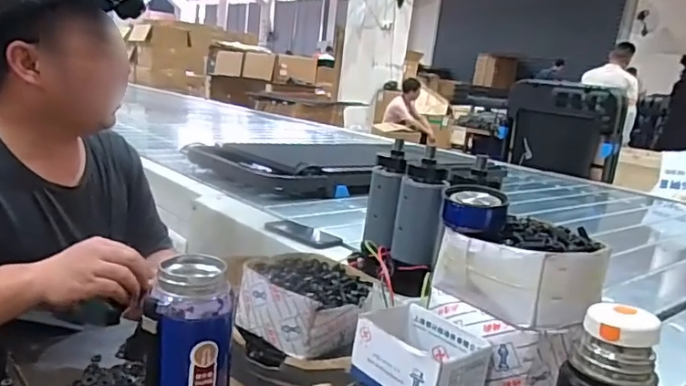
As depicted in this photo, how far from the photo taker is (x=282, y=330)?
67.0 centimetres

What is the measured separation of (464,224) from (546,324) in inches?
5.02

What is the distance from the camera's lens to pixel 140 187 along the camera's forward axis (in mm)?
1116

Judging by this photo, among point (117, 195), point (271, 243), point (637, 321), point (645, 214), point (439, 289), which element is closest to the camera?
point (637, 321)

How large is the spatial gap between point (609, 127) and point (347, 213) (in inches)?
62.32

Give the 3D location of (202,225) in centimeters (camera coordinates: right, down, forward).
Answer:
(-34.4, 8.2, 135.0)

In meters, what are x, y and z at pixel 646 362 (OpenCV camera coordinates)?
(0.251, 0.142, 0.478)

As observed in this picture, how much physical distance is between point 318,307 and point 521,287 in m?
0.225

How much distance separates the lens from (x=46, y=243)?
3.034 feet

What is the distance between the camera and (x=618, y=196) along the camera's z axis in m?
2.295

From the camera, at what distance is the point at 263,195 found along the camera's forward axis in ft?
4.876

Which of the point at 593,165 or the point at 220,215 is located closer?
the point at 220,215

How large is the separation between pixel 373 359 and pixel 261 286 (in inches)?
7.20

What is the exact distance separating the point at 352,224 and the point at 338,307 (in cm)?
57.1

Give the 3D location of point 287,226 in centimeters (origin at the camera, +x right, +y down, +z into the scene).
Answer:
(-12.3, 7.6, 122.1)

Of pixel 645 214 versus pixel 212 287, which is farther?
pixel 645 214

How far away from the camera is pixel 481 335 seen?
58.2 cm

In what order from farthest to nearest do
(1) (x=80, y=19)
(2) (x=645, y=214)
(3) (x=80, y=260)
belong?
1. (2) (x=645, y=214)
2. (1) (x=80, y=19)
3. (3) (x=80, y=260)

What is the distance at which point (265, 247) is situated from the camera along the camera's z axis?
3.871ft

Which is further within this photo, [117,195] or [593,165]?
[593,165]

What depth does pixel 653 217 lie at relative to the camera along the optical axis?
89.14 inches

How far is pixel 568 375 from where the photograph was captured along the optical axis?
500mm

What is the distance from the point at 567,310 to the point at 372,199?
44.4 cm
